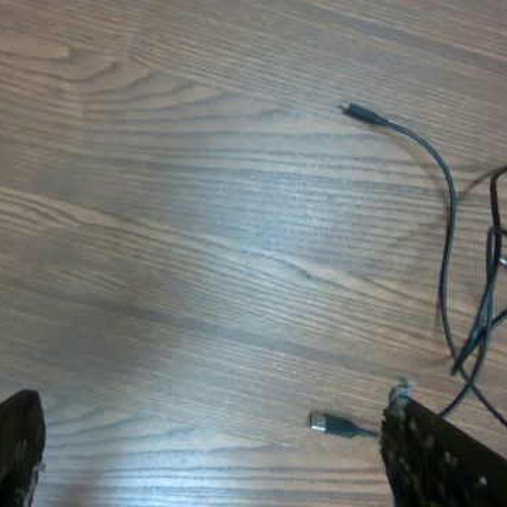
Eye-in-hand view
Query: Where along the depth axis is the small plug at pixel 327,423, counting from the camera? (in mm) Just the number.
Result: 405
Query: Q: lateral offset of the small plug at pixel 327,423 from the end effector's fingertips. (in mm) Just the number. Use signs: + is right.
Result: +97
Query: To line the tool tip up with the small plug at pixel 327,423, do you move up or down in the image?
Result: down
